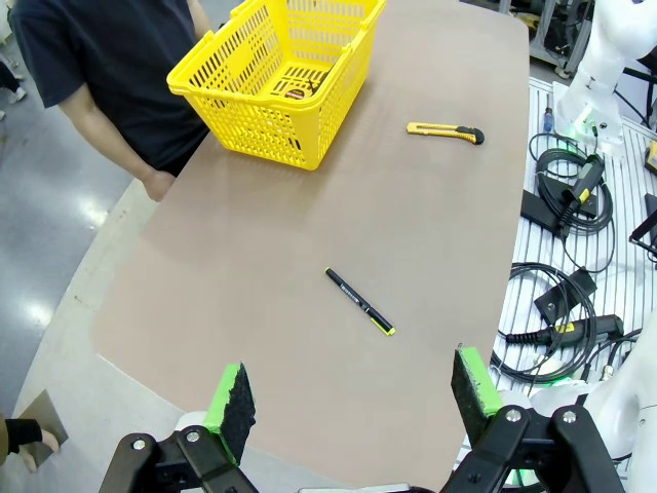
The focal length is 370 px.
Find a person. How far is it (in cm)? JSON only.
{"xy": [104, 72], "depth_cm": 58.5}
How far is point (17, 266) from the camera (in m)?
1.694
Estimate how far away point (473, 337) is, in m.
0.483
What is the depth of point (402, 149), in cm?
63.2
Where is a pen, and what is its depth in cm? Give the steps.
Pixel: (359, 300)
Edge pixels: (327, 269), (393, 334)
Size in the image = √((393 − 327)² + (334 − 269)²) = 93 px
Real size ≈ 13.2 cm
Depth = focal length × real size / size in the image = 370 × 13.2 / 93 = 52.5 cm
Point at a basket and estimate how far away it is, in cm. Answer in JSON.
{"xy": [279, 77], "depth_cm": 73.7}
